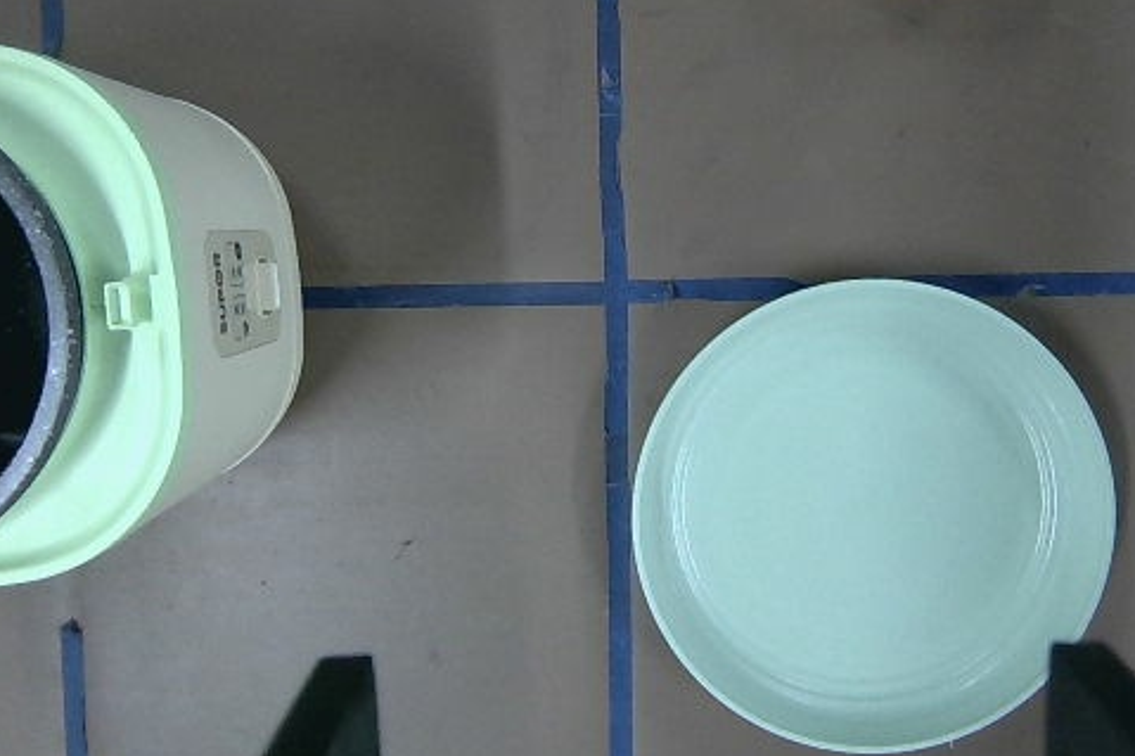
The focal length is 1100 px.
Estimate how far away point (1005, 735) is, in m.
0.48
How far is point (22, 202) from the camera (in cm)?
30.3
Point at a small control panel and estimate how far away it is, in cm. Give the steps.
Position in the image: (242, 297)
Edge pixels: (241, 232), (248, 350)
Size in pixels = √((248 - 241)² + (350 - 232)²) = 118 px
Actual size ≈ 4.2 cm
Depth = focal length · actual size / size in pixels = 1100 · 4.2 / 118 = 39.2 cm
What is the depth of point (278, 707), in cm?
48.9
